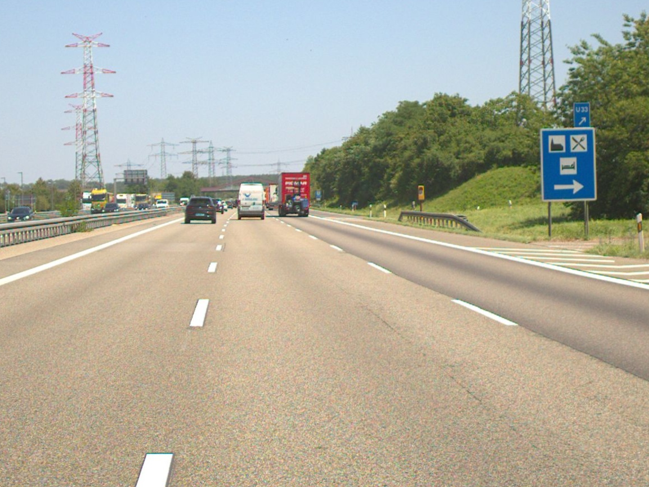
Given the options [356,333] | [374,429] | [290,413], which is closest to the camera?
[374,429]

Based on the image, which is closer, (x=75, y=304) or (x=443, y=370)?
(x=443, y=370)

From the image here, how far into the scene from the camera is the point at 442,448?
11785 mm

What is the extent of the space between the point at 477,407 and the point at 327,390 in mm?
1581

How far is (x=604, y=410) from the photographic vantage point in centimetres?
1388

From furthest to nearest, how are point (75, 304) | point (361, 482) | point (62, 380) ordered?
point (75, 304)
point (62, 380)
point (361, 482)

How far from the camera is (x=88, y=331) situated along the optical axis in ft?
70.1

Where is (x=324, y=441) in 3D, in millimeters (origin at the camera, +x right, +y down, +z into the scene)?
(1, 1227, 12068)

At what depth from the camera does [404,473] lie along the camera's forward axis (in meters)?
10.6

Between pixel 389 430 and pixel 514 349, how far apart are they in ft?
22.8

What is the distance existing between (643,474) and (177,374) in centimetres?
650

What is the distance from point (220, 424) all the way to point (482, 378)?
3.87 metres

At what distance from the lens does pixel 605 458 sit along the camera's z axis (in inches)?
446

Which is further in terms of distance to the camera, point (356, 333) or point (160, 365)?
point (356, 333)

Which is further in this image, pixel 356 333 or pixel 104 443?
pixel 356 333

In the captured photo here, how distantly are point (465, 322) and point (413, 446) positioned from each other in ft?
37.1

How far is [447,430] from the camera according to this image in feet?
41.4

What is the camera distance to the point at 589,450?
38.6 feet

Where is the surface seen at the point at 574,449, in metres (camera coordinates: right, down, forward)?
(1.52, 1.24, 11.75)

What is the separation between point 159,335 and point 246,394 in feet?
19.3

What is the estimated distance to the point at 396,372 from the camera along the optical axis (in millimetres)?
16678

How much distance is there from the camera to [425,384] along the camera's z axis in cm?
1572

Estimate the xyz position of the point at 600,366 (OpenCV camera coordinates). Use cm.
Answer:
(249, 110, 1745)
